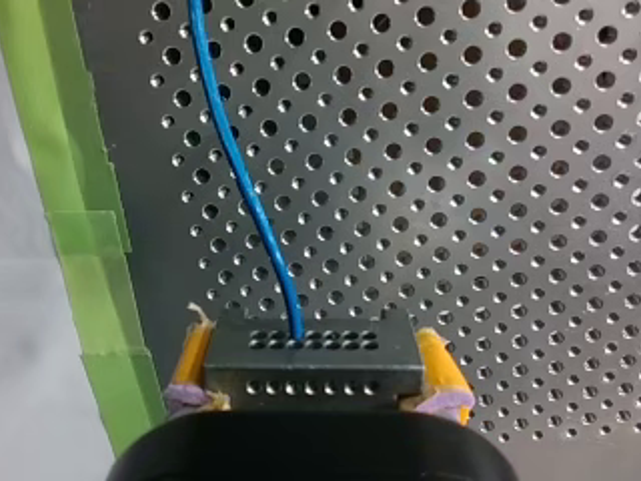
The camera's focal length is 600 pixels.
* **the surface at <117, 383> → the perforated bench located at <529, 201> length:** 25.7 cm
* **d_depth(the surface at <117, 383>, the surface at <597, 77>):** 7.2 cm
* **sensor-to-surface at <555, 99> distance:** 28.7 cm
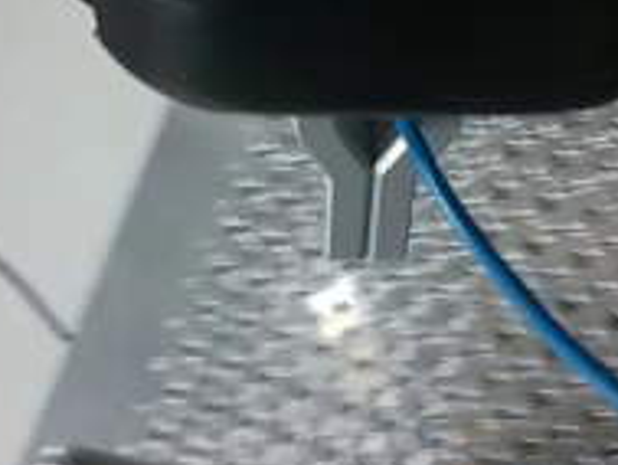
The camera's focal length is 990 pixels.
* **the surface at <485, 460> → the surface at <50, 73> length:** 105.7 cm
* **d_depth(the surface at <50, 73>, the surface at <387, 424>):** 91.0 cm
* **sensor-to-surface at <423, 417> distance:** 40.3 cm
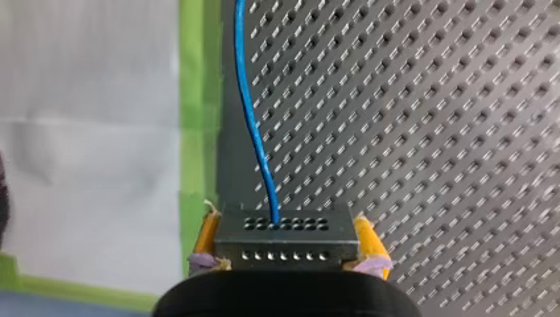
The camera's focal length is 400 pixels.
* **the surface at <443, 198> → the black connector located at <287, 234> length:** 27.1 cm
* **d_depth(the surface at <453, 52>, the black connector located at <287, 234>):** 20.2 cm
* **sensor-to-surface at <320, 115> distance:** 35.3 cm
